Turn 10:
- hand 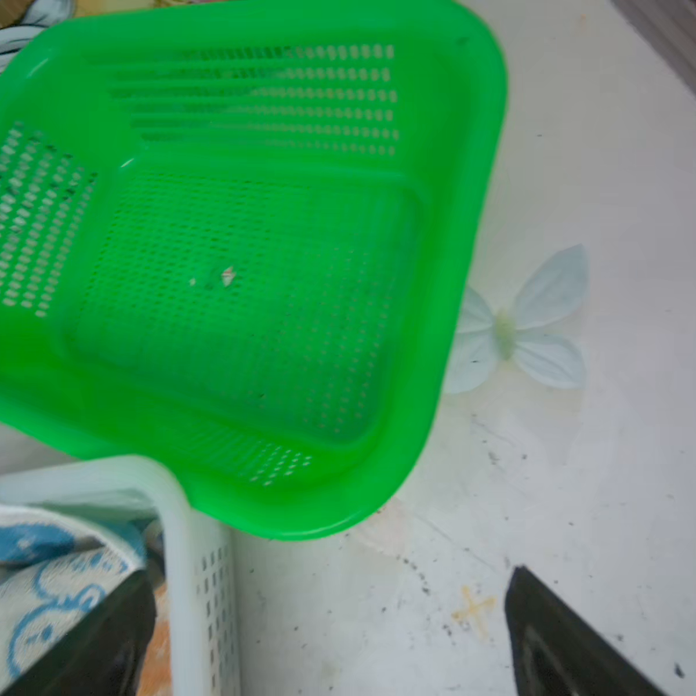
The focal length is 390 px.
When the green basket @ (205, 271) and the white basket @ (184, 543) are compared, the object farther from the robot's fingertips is the green basket.
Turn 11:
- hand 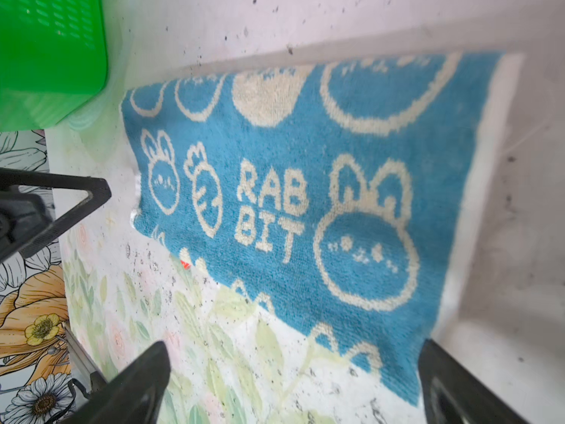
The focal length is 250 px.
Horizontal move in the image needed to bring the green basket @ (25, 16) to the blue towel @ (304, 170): right.
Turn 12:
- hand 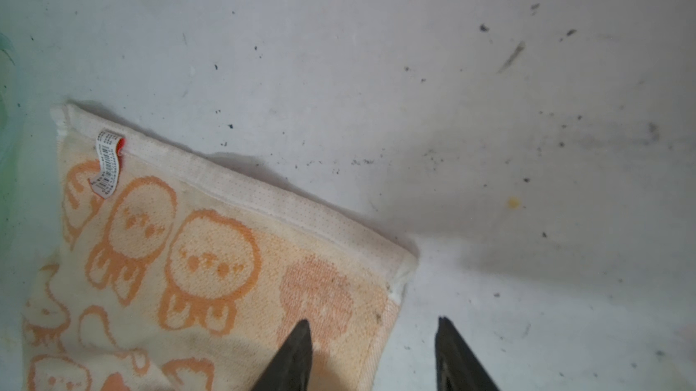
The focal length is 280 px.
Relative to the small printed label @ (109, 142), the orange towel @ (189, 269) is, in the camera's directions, 65mm right, 69mm down and 21mm back.
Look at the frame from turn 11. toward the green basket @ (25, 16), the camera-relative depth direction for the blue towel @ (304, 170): farther
